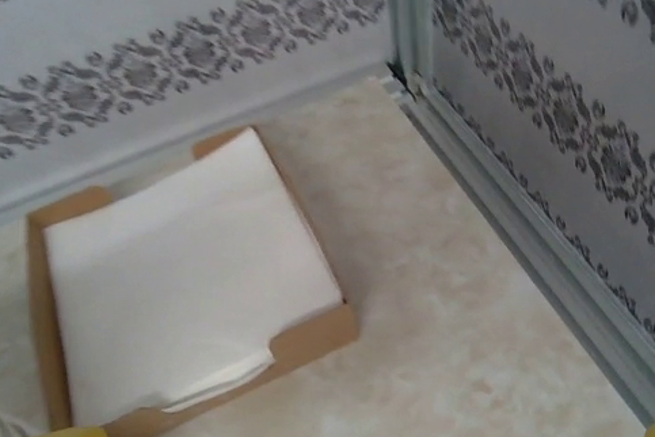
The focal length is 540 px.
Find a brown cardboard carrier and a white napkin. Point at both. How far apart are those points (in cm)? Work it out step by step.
Brown cardboard carrier: pixel (332, 330), depth ≈ 38.7 cm
White napkin: pixel (178, 280), depth ≈ 40.5 cm
Difference across the image ≈ 12.4 cm
Depth difference = 40.5 − 38.7 = 1.8 cm
Total distance = √(difference across the image² + depth difference²) = √(12.4² + 1.8²) = 12.5 cm
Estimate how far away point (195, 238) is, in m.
0.426
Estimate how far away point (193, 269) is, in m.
0.409
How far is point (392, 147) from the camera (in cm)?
52.2
